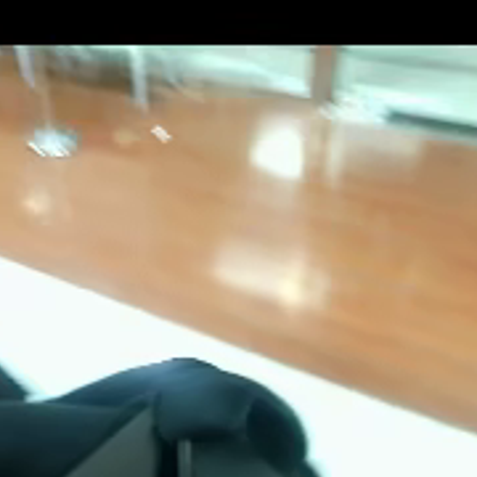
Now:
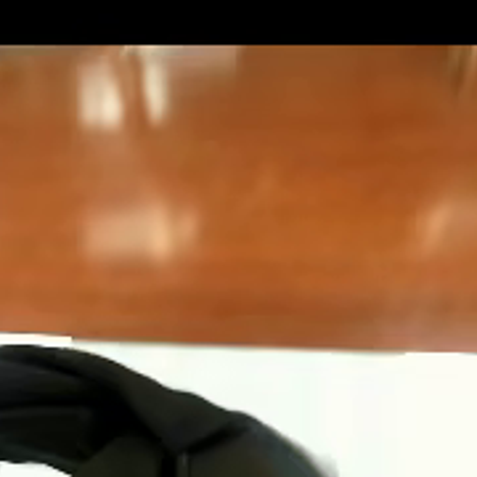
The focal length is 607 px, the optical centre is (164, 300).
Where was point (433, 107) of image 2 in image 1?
out of view
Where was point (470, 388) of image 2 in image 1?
out of view
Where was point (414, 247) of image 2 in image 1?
out of view
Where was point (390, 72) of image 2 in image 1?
out of view
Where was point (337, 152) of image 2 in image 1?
out of view
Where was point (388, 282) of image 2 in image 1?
out of view
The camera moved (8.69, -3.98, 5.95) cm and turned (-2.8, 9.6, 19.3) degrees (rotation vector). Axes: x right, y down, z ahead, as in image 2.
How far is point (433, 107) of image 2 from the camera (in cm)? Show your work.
In image 1: out of view, so can't triangulate
Depth ~ 221.9 cm
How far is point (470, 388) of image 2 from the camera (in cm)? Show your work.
In image 1: out of view, so can't triangulate
Depth ~ 74.3 cm
